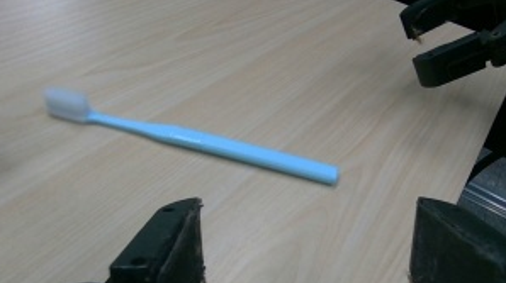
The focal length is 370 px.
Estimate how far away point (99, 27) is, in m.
0.314
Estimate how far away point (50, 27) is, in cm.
30.3
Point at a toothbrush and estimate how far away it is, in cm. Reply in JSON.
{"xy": [67, 102], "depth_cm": 22.6}
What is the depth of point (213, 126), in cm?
24.8
